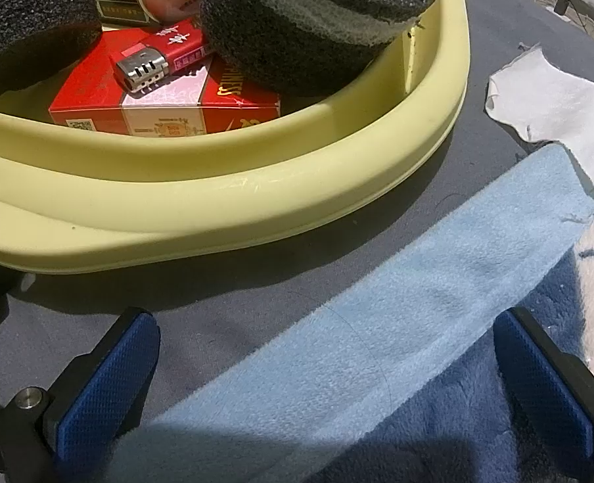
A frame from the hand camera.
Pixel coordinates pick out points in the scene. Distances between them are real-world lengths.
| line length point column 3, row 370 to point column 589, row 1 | 215 cm |
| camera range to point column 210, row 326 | 12 cm |
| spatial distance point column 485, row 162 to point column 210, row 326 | 12 cm |
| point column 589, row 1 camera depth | 126 cm |
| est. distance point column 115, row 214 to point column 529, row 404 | 11 cm |
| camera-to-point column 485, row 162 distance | 15 cm |
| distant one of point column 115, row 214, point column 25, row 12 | point column 25, row 12 |
